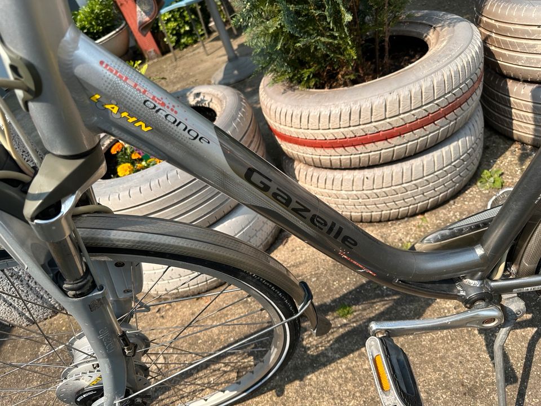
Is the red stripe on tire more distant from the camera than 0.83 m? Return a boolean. True
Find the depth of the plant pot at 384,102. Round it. 1.7 m.
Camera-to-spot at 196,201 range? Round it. 1.8 m.
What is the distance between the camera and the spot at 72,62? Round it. 1.1 m.
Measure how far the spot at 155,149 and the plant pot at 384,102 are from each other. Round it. 0.7 m.
